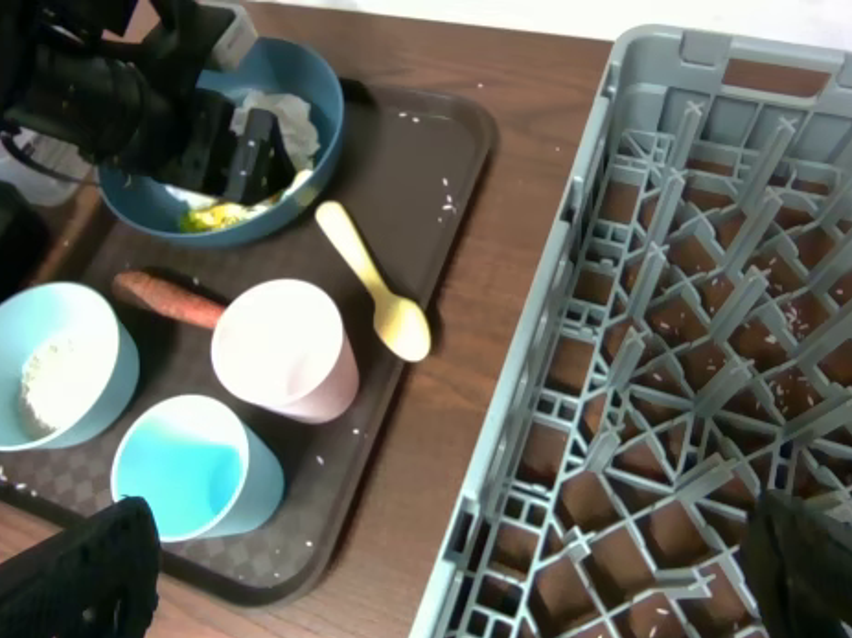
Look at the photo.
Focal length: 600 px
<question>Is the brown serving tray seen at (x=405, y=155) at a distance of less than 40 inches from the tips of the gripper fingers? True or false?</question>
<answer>True.</answer>
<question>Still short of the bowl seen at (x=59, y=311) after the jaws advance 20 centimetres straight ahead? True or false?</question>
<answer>True.</answer>
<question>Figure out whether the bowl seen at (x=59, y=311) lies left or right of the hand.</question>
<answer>Left.</answer>
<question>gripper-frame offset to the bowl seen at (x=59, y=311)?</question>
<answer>Left by 10.9 inches, down by 3.8 inches, forward by 12.6 inches.</answer>
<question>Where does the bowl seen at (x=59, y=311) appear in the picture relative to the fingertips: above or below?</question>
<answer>Above.</answer>
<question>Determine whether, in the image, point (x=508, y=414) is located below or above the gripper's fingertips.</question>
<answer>Above.</answer>
